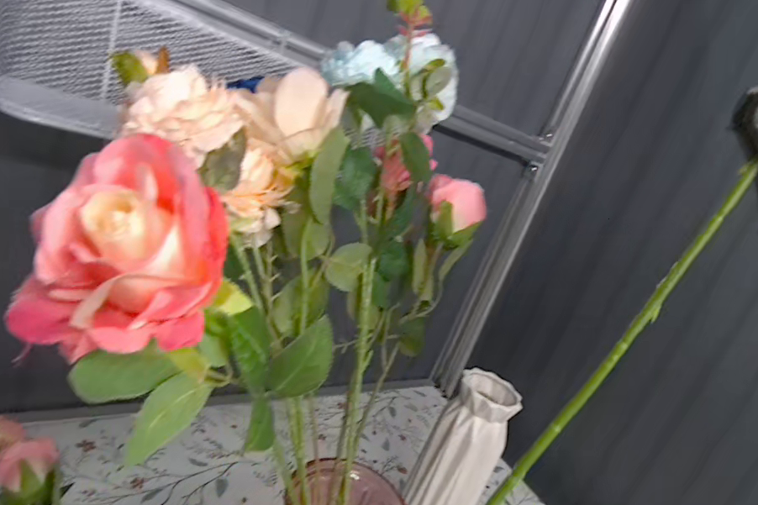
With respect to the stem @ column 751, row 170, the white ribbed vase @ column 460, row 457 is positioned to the left in the frame.
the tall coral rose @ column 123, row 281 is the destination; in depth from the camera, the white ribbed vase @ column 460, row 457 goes closer
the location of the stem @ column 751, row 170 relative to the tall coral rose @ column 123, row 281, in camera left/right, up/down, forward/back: 247 mm to the right, 49 mm up and 61 mm forward
